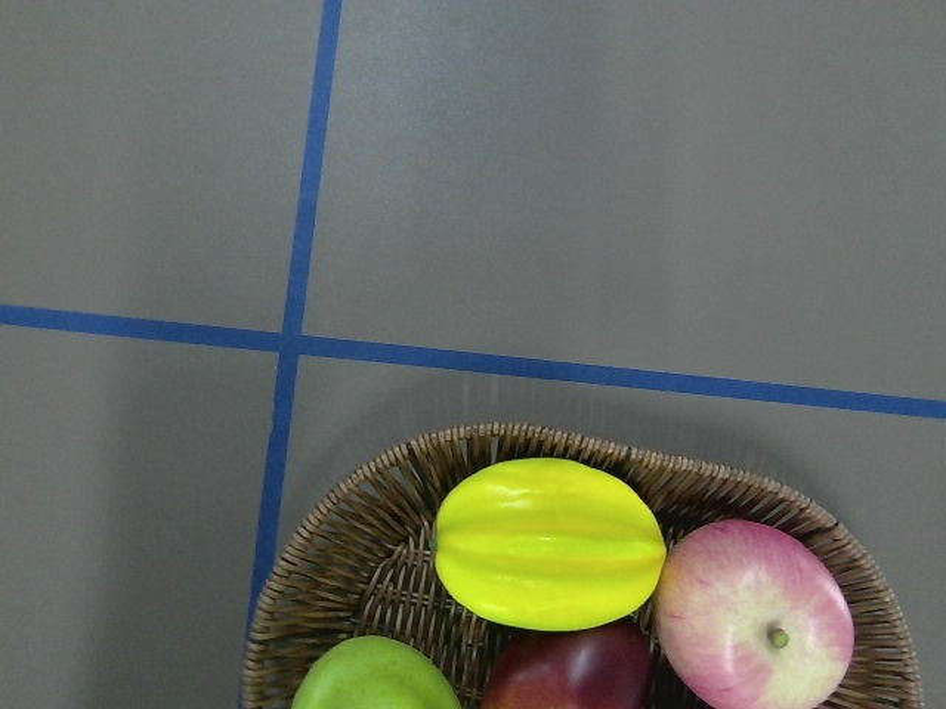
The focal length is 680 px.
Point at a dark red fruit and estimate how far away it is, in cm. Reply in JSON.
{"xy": [568, 674], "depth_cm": 28.9}
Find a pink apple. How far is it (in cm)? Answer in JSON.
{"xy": [753, 613], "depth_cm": 27.8}
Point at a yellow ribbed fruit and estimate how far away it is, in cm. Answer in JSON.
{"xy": [547, 541], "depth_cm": 28.8}
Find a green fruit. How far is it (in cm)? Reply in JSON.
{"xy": [373, 680], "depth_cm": 27.9}
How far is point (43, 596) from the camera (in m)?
0.332
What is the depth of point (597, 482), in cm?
30.4
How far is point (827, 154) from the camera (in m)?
0.386
